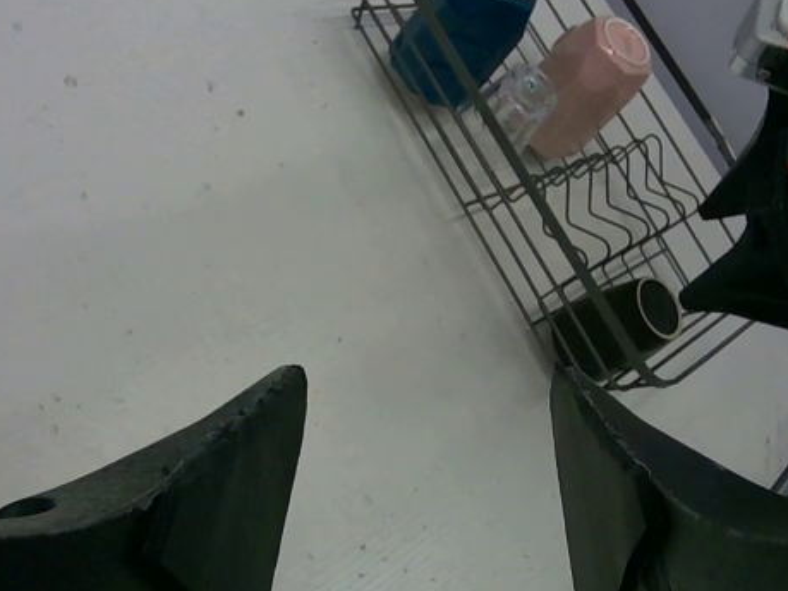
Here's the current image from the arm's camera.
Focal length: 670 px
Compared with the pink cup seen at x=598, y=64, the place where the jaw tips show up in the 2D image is lower.
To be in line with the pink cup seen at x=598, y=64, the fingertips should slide 12.1 cm to the right.
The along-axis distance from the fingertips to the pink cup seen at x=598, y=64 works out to 40.6 cm.
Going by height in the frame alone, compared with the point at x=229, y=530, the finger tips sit higher.
